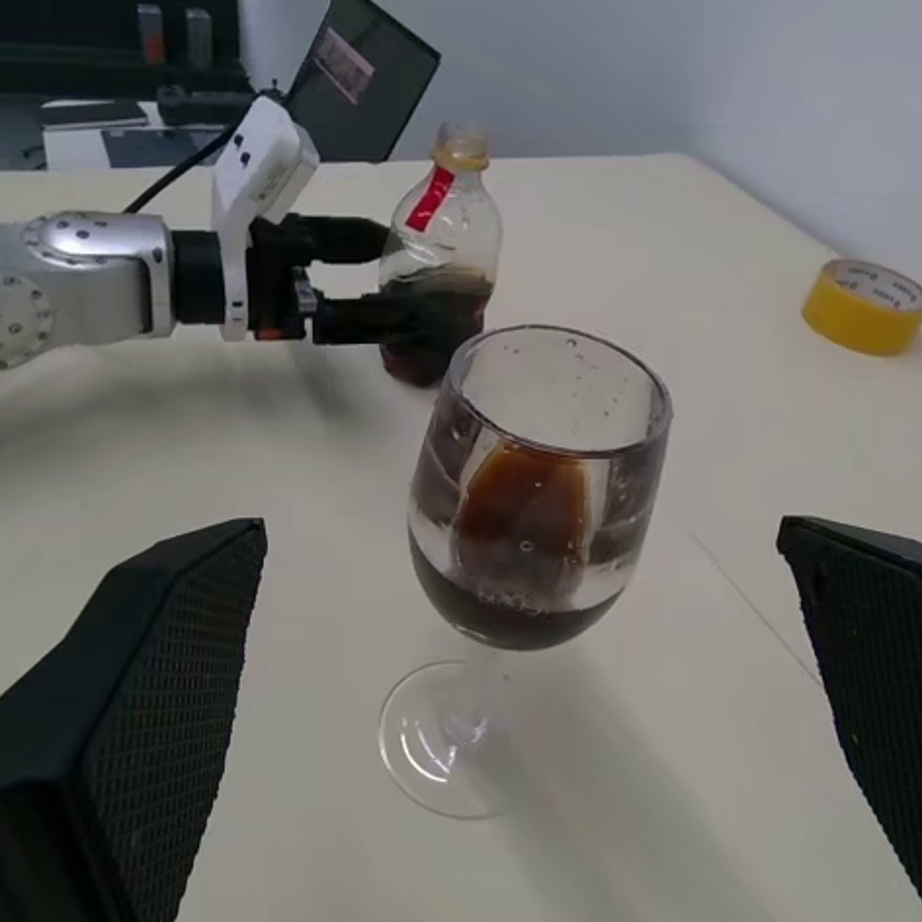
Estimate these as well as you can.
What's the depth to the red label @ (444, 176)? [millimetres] 391 millimetres.
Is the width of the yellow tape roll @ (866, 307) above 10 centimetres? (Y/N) N.
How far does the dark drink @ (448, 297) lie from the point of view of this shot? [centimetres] 41.4 centimetres.
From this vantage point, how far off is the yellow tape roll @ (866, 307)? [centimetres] 57.6 centimetres.
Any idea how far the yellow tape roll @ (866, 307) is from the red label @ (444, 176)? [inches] 14.5 inches.
